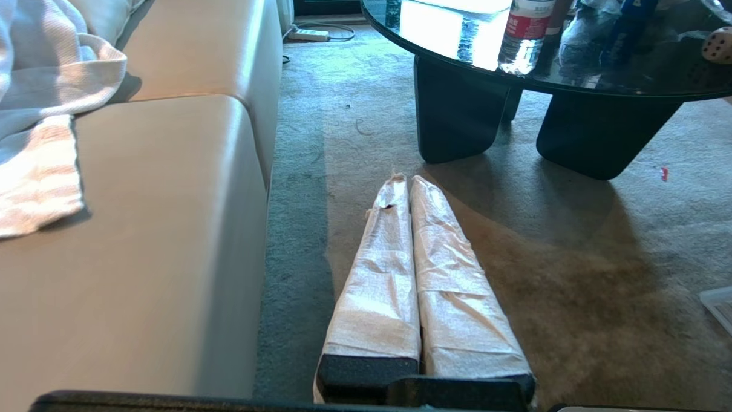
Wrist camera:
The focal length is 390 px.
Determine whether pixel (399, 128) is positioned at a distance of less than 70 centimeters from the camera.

No

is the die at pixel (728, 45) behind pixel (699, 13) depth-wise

No

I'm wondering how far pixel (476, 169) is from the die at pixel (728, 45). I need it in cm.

About 60.8 centimeters

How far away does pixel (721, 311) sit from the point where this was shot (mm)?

About 831 millimeters

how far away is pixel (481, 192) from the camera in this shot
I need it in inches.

About 43.6 inches

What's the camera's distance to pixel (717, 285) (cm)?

About 88.2 centimeters

